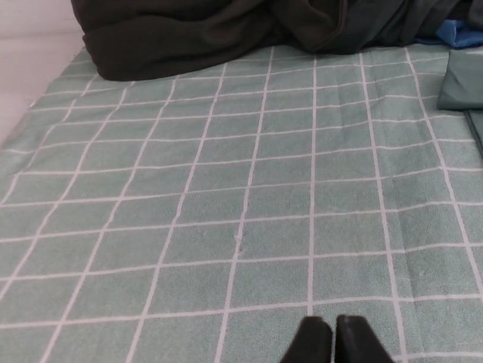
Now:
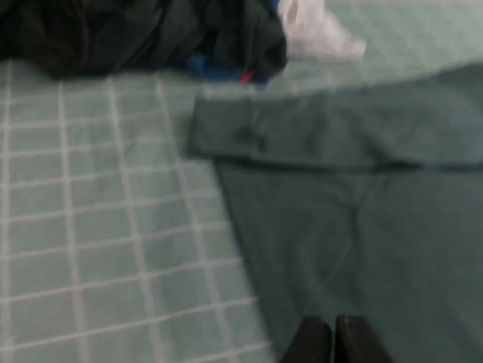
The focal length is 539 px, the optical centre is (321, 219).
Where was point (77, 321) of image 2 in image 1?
[309, 245]
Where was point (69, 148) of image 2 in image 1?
[319, 106]
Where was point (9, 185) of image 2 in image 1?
[261, 134]
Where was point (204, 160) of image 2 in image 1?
[455, 113]
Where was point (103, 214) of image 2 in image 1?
[344, 157]
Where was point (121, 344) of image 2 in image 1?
[353, 271]
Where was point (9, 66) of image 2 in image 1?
[272, 50]
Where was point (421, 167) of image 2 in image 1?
out of view
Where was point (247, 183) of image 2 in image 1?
out of view
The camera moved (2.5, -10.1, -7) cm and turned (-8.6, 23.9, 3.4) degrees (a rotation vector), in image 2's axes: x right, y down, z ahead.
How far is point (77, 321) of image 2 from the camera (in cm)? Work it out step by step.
Match in image 1: (309, 245)
Lens distortion: small
Corrected for the turn = (309, 245) rotated by (8.6, -23.9, -3.4) degrees = (66, 169)
Disparity in y = 169 − 321 = -152 px
Pixels from centre = 169 − 219 = -50 px
Depth = (focal length × move down − pixels from centre × move ahead) ÷ disparity = (539 × (-10.1) − (-50) × (-7)) ÷ (-152) = (-5443.9 − 350) ÷ (-152) = -5793.9 ÷ (-152) = 38.1 cm
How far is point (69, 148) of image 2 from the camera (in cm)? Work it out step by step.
Match in image 1: (319, 106)
Lens distortion: small
Corrected for the turn = (319, 106) rotated by (8.6, -23.9, -3.4) degrees = (63, 8)
Disparity in y = 8 − 148 = -140 px
Pixels from centre = 8 − 219 = -211 px
Depth = (focal length × move down − pixels from centre × move ahead) ÷ disparity = (539 × (-10.1) − (-211) × (-7)) ÷ (-140) = (-5443.9 − 1477) ÷ (-140) = -6920.9 ÷ (-140) = 49.4 cm
